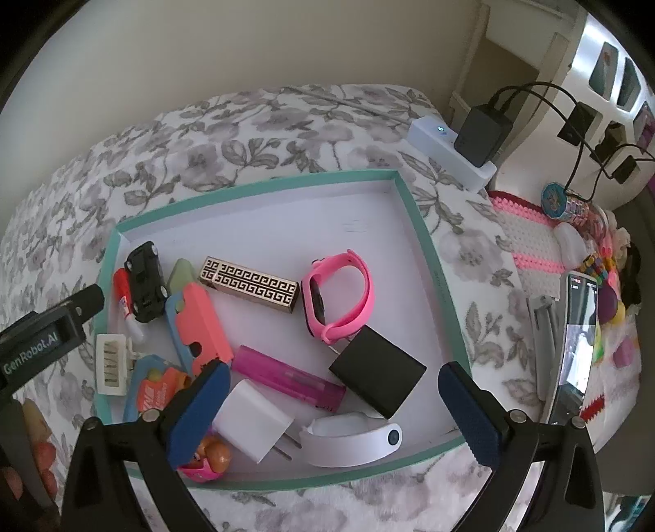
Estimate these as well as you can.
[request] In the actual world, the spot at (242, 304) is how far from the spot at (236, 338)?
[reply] 2.7 centimetres
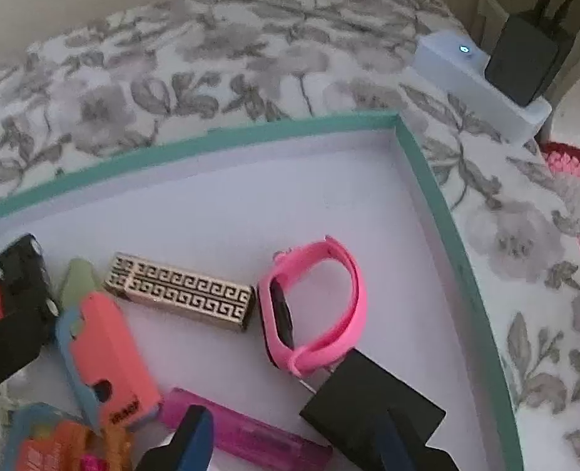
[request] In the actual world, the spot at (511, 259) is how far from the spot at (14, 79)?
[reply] 50.8 centimetres
